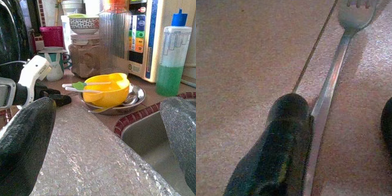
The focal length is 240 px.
(1) Can you measure the pink counter @ [228, 71] to the fork @ [339, 53]? Use a full sentence.
Solution: The direct distance between the pink counter @ [228, 71] and the fork @ [339, 53] works out to 64 millimeters.
(2) Between point [254, 119] and point [282, 165], what's closest to the camera? Use a full sentence.
Solution: Of point [254, 119] and point [282, 165], nearest the camera position is point [282, 165].
(3) What's the range from the camera to point [386, 81]? Use a full sentence.
Solution: The depth of point [386, 81] is 115 millimeters.
(4) Checking: how far is the fork @ [339, 53] from my camera right now? Use a full sentence.
Solution: The camera is separated from the fork @ [339, 53] by 130 millimeters.
(5) I'm checking: the pink counter @ [228, 71] further than 200 millimeters from the camera?
Solution: Nope.
(6) What's the range from the camera to point [282, 49]? Use a full sentence.
Solution: From the viewpoint of this photo, point [282, 49] is 146 millimeters away.
(7) Range to point [257, 120]? Use a full sentence.
Solution: The distance between the lens and point [257, 120] is 114 millimeters.
